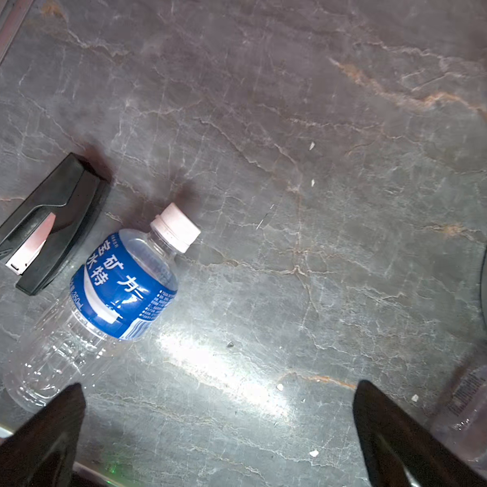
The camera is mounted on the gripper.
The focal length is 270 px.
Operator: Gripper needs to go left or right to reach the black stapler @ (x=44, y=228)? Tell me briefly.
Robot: Left, judging by the image.
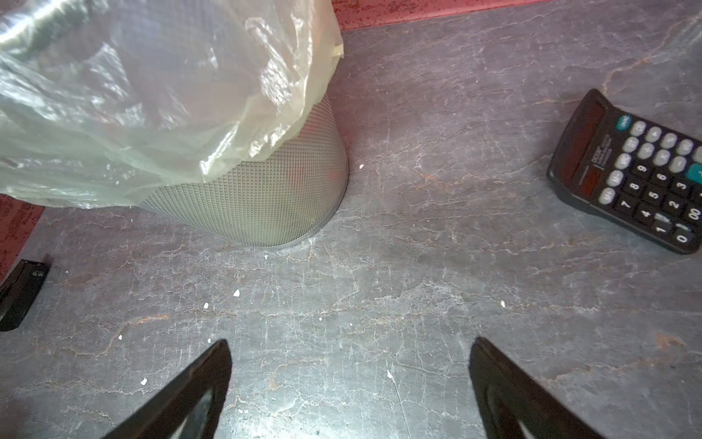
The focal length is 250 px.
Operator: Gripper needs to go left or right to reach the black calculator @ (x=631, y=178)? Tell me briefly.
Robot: Right, judging by the image.
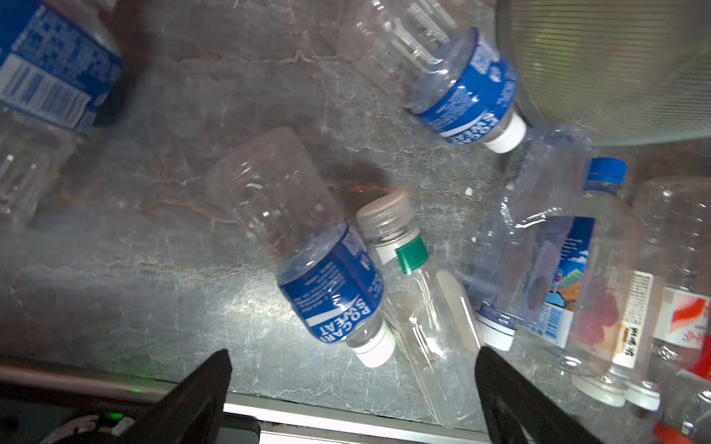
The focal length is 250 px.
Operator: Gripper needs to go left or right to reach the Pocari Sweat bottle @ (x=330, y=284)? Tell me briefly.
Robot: Left, judging by the image.
